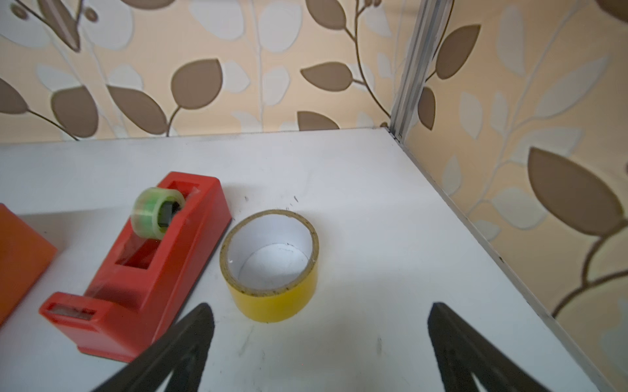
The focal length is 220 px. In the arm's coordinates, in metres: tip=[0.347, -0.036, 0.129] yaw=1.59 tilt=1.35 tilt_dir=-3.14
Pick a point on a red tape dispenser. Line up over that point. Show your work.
Red tape dispenser: pixel (114, 320)
Going straight down, the gripper lands at: (308, 386)
Error right in the picture ≈ -0.131 m
Error up in the picture ≈ 0.022 m
Picture right, in the arm's axes = (cos(yaw), sin(yaw)) = (cos(1.59), sin(1.59)) = (-0.019, 1.000)
Picture up, in the arm's axes = (-sin(yaw), cos(yaw)) = (-1.000, -0.019)
Move = error right × picture right + error up × picture up = -0.131 × (-0.019, 1.000) + 0.022 × (-1.000, -0.019) = (-0.020, -0.131) m
New position = tip + move = (0.347, -0.036) + (-0.020, -0.131) = (0.327, -0.167) m
Length of the move = √((-0.020)² + (-0.131)²) = 0.133 m
Lined up before moving (within 0.02 m)? 0.133 ≥ 0.02, so no
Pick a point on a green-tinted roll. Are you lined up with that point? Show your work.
Green-tinted roll: pixel (149, 202)
Going straight down, the gripper lands at: (308, 386)
Error right in the picture ≈ -0.146 m
Error up in the picture ≈ 0.104 m
Picture right, in the arm's axes = (cos(yaw), sin(yaw)) = (cos(1.59), sin(1.59)) = (-0.019, 1.000)
Picture up, in the arm's axes = (-sin(yaw), cos(yaw)) = (-1.000, -0.019)
Move = error right × picture right + error up × picture up = -0.146 × (-0.019, 1.000) + 0.104 × (-1.000, -0.019) = (-0.101, -0.148) m
New position = tip + move = (0.347, -0.036) + (-0.101, -0.148) = (0.246, -0.184) m
Length of the move = √((-0.101)² + (-0.148)²) = 0.179 m
Lined up (within 0.02 m)? 0.179 ≥ 0.02, so no
